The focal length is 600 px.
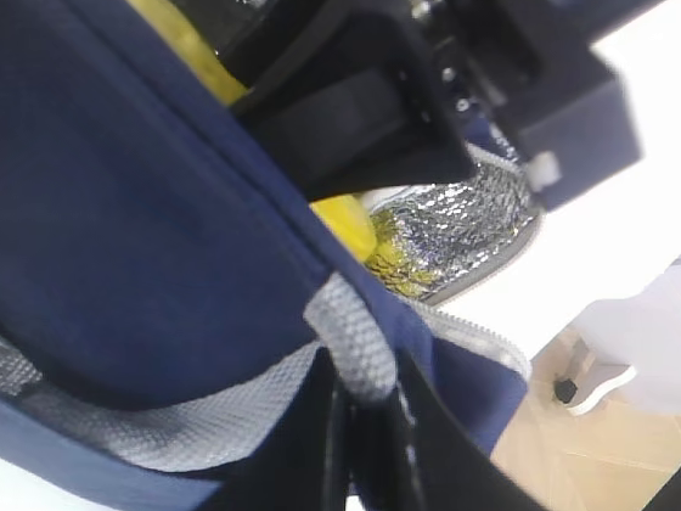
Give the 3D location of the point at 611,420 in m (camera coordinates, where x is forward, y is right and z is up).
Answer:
(1.512, 0.679, -0.412)

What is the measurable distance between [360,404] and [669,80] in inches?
21.95

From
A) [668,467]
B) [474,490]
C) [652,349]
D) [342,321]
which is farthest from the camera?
[668,467]

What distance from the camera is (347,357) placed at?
98 millimetres

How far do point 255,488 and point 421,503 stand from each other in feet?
0.06

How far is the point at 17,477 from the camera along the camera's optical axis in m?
0.27

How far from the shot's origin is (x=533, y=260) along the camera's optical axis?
1.413 feet

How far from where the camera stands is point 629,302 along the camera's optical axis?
1.23 m

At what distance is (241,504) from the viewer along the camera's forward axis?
69 mm

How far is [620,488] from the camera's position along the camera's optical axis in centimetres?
150.1

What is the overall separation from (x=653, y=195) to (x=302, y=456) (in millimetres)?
509

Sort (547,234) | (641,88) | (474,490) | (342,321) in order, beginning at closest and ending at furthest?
(474,490), (342,321), (547,234), (641,88)

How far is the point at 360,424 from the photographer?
100 mm

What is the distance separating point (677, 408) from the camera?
138.0 centimetres

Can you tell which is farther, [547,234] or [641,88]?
[641,88]

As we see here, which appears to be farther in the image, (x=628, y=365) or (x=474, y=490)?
(x=628, y=365)

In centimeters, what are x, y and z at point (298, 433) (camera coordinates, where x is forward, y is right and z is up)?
(8.5, -0.6, -2.5)

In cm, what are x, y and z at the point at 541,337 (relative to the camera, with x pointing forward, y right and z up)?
(42.7, 14.4, -5.8)

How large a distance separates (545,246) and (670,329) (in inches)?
36.56

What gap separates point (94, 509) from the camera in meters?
0.28

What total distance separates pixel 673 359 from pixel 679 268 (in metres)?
0.30

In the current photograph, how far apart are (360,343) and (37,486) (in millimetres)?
241

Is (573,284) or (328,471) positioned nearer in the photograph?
(328,471)
